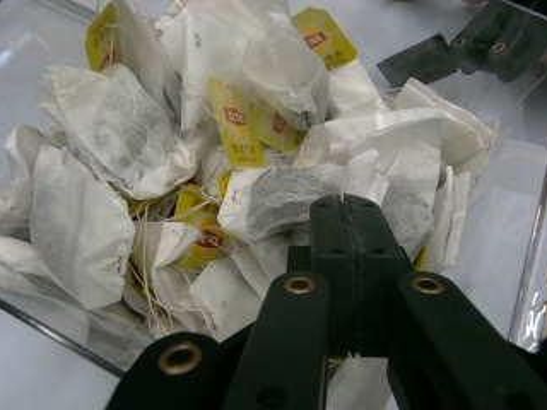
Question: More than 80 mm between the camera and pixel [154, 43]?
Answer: Yes.

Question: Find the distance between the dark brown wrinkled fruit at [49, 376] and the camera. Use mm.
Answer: Dark brown wrinkled fruit not visible.

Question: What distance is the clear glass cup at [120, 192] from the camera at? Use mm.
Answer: Not in frame.

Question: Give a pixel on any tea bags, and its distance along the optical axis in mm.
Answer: [156, 146], 132 mm

